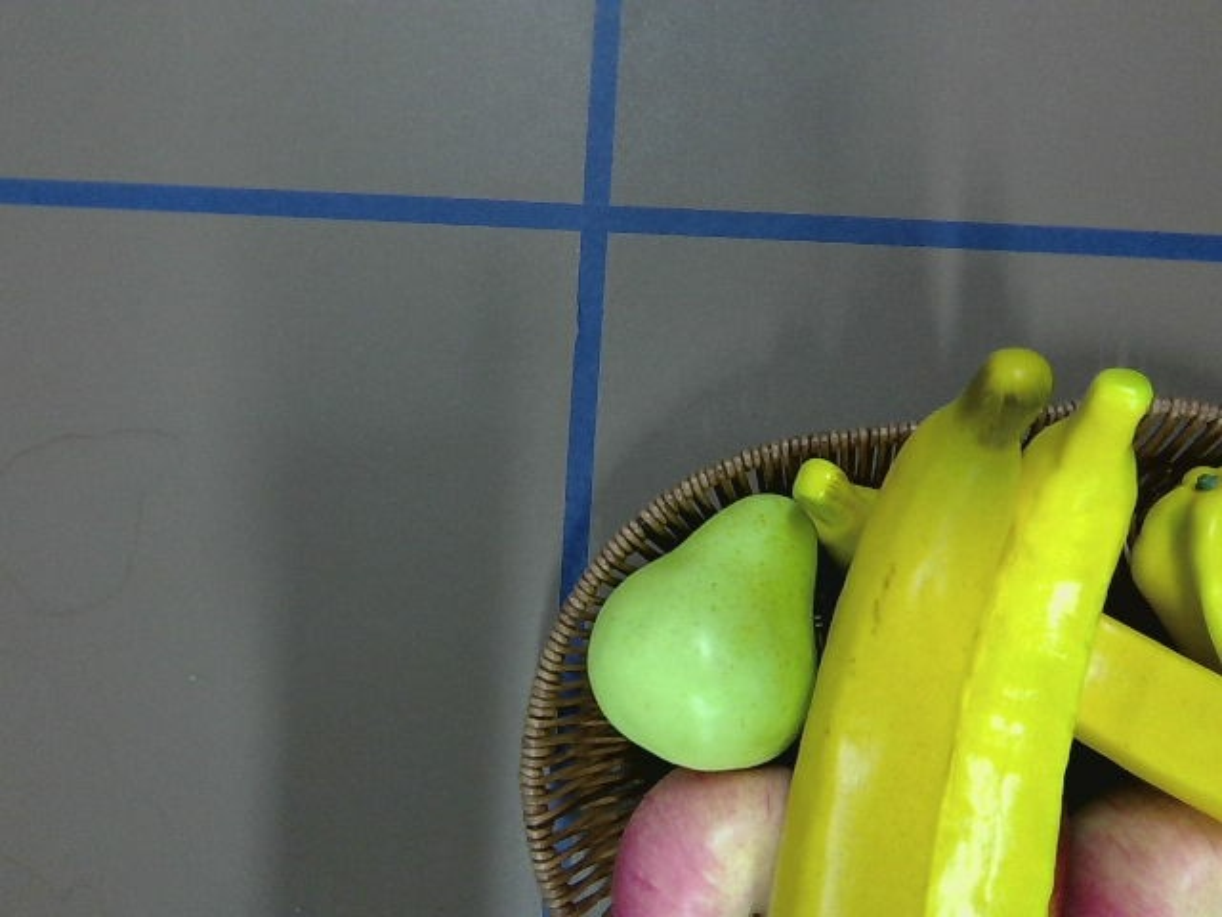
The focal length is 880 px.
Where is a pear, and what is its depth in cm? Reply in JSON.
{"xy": [703, 631], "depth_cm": 25.4}
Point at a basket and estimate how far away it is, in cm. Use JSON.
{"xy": [573, 765], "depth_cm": 30.7}
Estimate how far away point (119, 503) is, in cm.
33.8
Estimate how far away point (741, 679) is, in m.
0.251
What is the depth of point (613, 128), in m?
0.332
